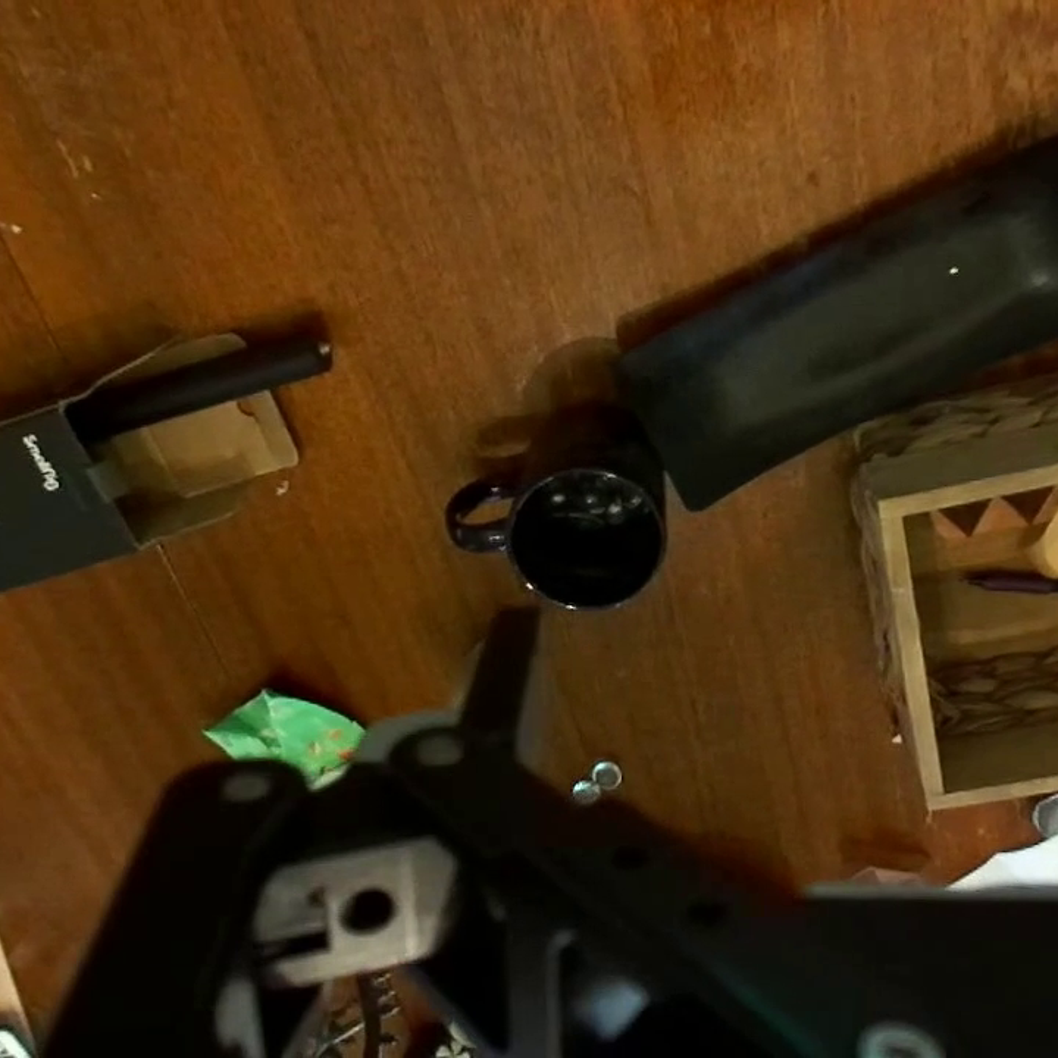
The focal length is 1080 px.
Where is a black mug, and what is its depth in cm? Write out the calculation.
Pixel: (581, 531)
Opposite edges: (514, 568), (657, 457)
Size in the image = √((657 − 514)² + (568 − 457)²) = 181 px
Real size ≈ 9.5 cm
Depth = focal length × real size ÷ size in the image = 1080 × 9.5 ÷ 181 = 56.7 cm
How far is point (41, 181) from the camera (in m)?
0.57
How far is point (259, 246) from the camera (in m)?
0.58
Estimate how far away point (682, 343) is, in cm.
57.0
